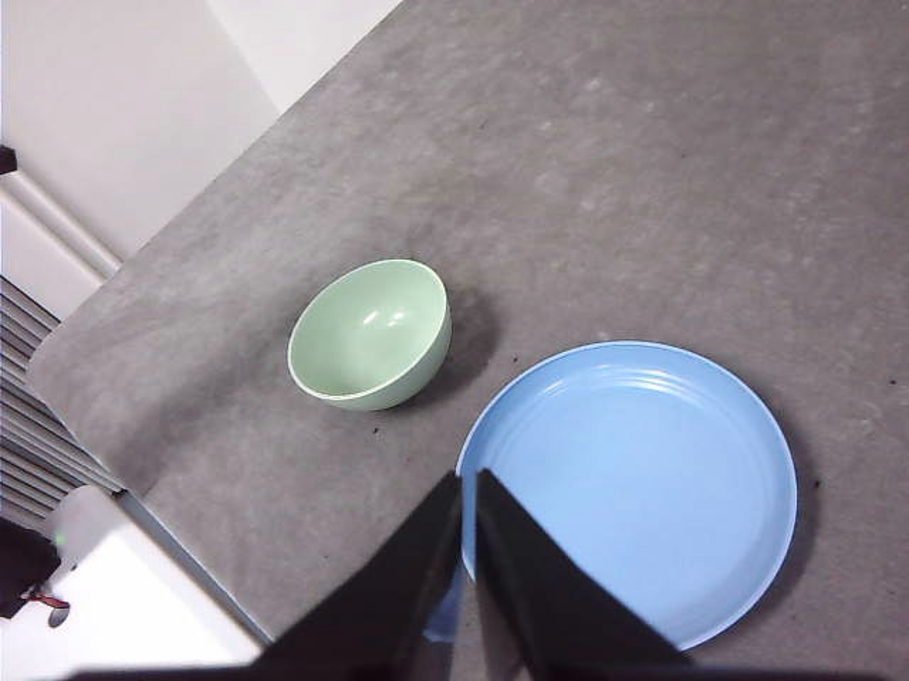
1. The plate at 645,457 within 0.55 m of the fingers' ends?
yes
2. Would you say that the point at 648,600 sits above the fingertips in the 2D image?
no
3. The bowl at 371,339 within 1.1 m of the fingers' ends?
yes
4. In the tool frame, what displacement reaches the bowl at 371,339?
left: 0.082 m; down: 0.130 m; forward: 0.414 m
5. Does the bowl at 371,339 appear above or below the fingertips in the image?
above
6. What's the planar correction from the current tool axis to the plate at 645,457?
right: 0.112 m; down: 0.143 m
